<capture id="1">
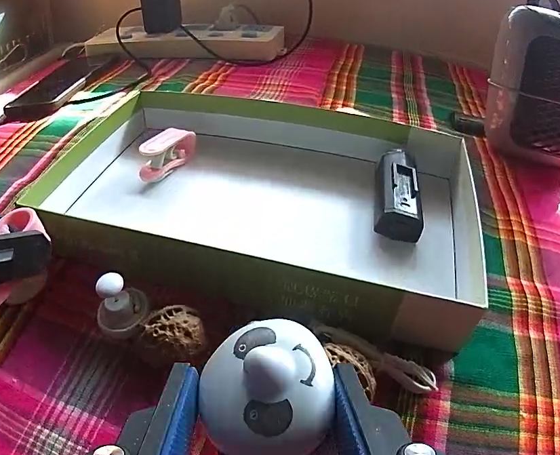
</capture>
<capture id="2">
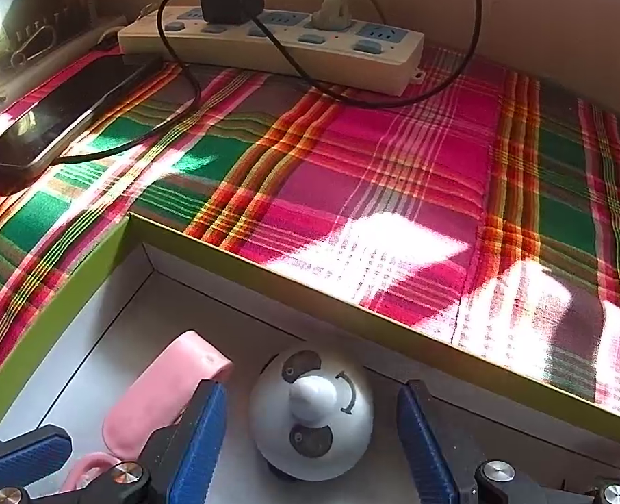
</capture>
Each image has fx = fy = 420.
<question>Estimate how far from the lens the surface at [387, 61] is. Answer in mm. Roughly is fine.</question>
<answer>253 mm</answer>
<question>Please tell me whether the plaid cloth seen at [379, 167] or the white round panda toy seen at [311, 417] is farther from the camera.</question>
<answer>The plaid cloth</answer>
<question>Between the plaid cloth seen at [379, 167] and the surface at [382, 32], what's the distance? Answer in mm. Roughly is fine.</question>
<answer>140 mm</answer>
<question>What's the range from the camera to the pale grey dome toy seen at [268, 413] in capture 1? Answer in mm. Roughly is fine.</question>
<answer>99 mm</answer>
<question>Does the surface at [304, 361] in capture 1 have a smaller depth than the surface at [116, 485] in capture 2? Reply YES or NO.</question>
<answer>NO</answer>
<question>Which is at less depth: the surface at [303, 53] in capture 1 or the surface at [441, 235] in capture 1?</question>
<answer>The surface at [441, 235] in capture 1</answer>
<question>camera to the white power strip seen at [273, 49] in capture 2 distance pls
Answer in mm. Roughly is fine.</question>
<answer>275 mm</answer>
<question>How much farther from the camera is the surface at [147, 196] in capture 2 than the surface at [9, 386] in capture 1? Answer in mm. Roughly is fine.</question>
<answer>49 mm</answer>
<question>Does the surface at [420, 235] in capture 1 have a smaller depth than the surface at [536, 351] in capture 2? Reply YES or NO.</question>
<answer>NO</answer>
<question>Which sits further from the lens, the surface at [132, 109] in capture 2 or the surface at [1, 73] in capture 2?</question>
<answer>The surface at [1, 73] in capture 2</answer>
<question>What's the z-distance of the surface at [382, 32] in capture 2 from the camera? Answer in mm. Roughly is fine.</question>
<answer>286 mm</answer>
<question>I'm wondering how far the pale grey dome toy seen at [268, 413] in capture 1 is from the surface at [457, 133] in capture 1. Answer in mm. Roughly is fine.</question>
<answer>322 mm</answer>
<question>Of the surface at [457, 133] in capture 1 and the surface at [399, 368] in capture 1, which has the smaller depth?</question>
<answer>The surface at [399, 368] in capture 1</answer>
